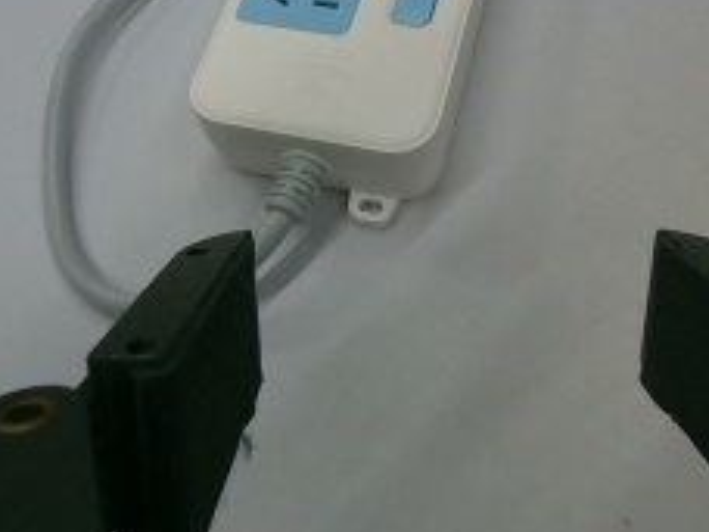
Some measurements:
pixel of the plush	Not visible.
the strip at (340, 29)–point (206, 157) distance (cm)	5.9
